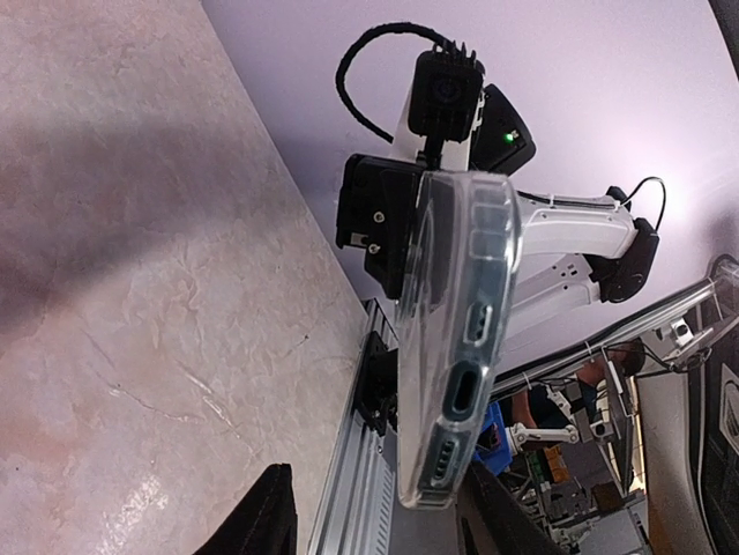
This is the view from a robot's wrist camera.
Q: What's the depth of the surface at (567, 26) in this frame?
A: approx. 0.570 m
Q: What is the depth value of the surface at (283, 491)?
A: approx. 0.084 m
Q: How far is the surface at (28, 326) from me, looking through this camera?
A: approx. 0.156 m
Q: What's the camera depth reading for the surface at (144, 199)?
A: approx. 0.285 m
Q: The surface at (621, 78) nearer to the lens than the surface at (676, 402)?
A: yes
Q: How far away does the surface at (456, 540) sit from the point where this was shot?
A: approx. 0.600 m
